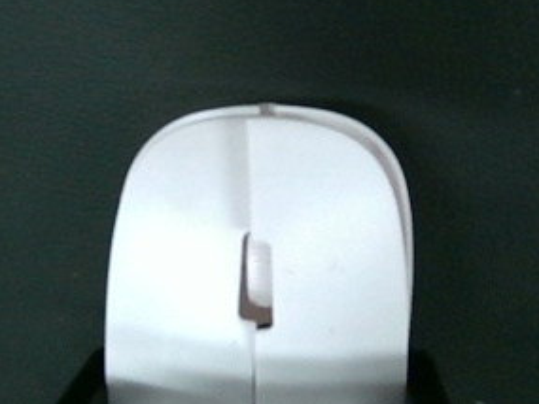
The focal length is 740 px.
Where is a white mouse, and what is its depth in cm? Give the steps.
Pixel: (256, 329)
Edge pixels: (106, 341), (407, 341)
Apparent size = 407 - 106 = 301 px
True size ≈ 5.4 cm
Depth = focal length · true size / apparent size = 740 · 5.4 / 301 = 13.3 cm
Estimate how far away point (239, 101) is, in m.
0.16
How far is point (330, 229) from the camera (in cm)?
12.8
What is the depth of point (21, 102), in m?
0.16
